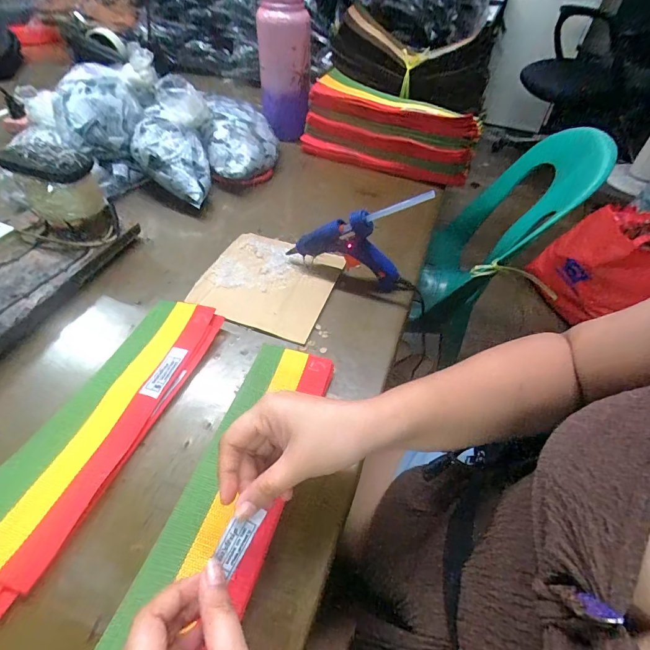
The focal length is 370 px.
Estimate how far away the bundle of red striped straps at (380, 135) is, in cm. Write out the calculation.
Edge pixels: (308, 106), (472, 157)
Real size ≈ 30.5 cm
Size in the image = √((472 − 308)² + (157 − 106)²) = 172 px
Depth = focal length × real size ÷ size in the image = 370 × 30.5 ÷ 172 = 65.6 cm
